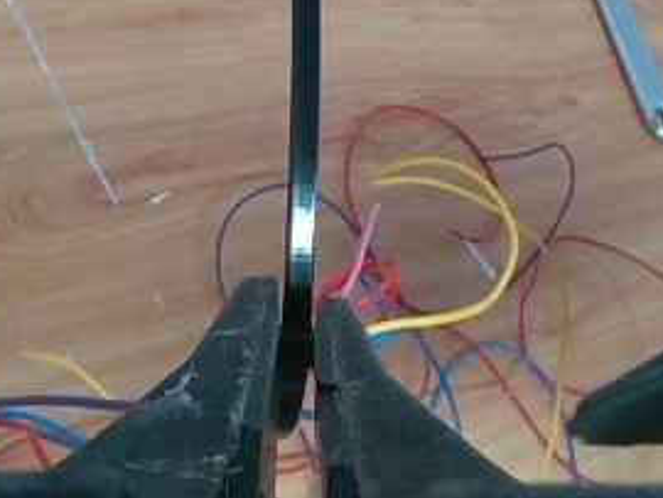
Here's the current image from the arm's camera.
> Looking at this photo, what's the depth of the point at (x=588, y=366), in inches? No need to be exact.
18 in.
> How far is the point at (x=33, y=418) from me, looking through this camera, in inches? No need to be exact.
13 in.
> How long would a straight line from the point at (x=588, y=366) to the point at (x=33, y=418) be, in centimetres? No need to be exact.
26 cm.
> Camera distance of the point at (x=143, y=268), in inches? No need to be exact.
15 in.
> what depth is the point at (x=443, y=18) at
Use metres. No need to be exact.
0.53 m.
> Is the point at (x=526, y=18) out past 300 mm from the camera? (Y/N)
Y.
